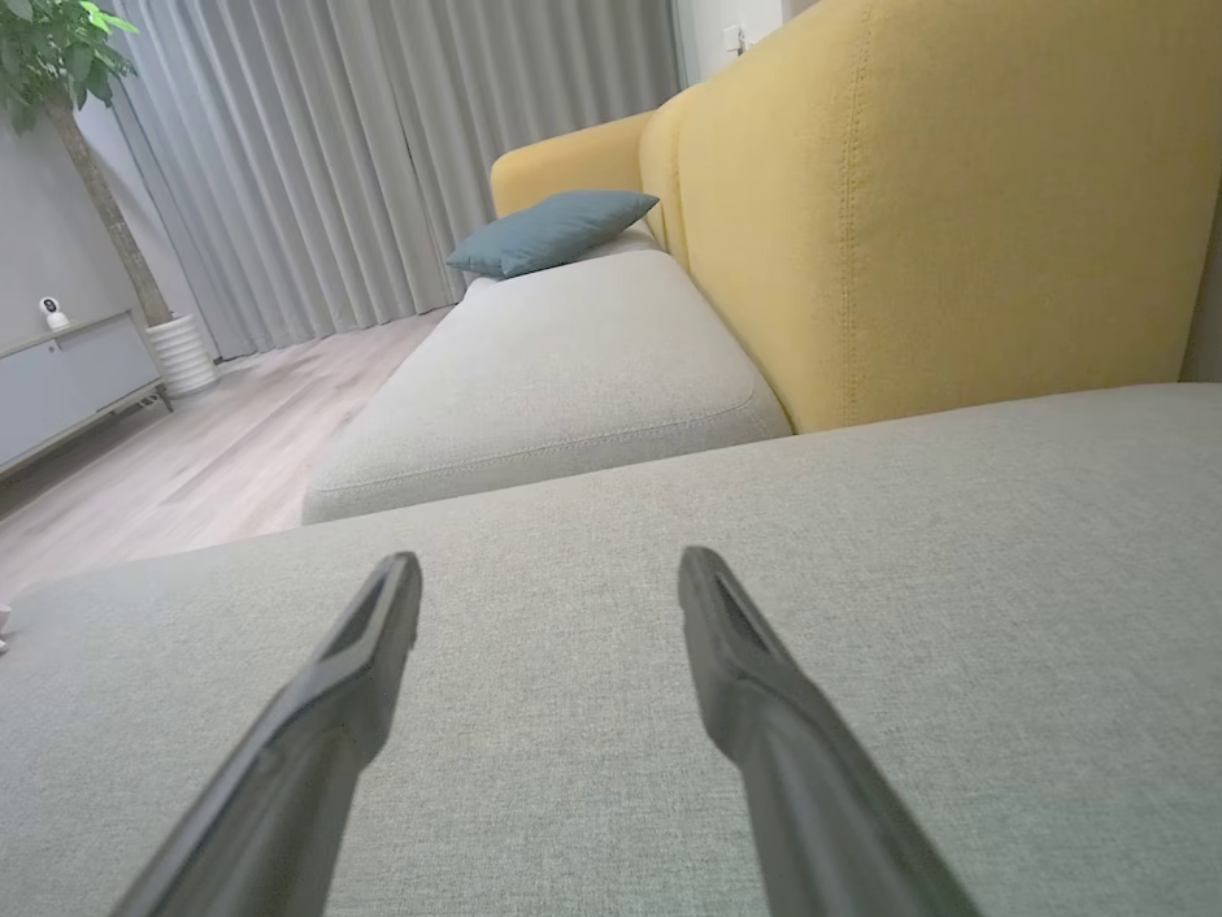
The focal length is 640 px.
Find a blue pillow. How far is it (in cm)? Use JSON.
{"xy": [536, 238], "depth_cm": 165.0}
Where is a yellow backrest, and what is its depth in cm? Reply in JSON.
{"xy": [940, 203], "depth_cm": 47.7}
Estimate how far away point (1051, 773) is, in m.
0.20
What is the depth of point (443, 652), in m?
0.33
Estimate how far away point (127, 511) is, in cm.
191.8
